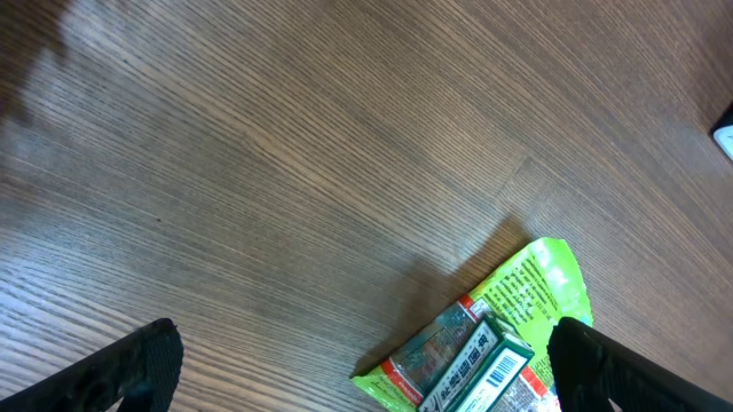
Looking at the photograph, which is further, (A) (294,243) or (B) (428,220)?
(B) (428,220)

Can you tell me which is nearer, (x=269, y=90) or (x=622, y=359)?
(x=622, y=359)

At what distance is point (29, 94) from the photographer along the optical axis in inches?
6.97

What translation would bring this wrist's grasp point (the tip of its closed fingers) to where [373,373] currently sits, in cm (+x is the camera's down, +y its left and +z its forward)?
(8.7, -0.5, 17.4)

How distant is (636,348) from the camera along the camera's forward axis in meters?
0.36

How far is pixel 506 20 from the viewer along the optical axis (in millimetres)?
232

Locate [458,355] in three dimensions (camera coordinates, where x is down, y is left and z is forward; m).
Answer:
(0.102, -0.062, 0.255)

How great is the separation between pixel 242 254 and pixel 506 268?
0.18m

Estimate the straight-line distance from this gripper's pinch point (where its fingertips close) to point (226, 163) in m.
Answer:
0.15

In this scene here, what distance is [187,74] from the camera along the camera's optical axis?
0.19 m

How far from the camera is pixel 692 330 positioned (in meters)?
0.37

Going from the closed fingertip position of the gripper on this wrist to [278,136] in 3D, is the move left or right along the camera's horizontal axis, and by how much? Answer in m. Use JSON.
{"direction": "left", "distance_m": 0.050}

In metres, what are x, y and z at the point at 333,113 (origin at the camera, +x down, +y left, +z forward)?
(-0.055, 0.020, 0.219)

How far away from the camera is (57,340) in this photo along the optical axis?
8.33 inches

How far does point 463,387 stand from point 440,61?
207 millimetres

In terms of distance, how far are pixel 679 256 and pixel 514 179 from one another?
206mm

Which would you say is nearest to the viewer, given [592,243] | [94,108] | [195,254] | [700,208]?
[94,108]

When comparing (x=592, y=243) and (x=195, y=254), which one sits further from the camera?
(x=592, y=243)

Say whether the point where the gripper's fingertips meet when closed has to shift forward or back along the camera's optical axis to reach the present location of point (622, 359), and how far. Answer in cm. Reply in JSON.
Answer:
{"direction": "back", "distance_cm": 2.5}

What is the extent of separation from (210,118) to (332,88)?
7.0 cm

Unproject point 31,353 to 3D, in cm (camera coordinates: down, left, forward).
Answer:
(8.3, 19.2, 21.0)

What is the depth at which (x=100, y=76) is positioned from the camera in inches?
7.19

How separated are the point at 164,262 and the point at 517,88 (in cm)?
24.7

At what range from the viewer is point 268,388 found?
258 mm

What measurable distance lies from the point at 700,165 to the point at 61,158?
1.498 ft

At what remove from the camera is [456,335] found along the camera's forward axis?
0.26 m

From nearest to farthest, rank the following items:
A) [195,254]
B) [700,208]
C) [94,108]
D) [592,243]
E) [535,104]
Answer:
[94,108], [195,254], [535,104], [592,243], [700,208]
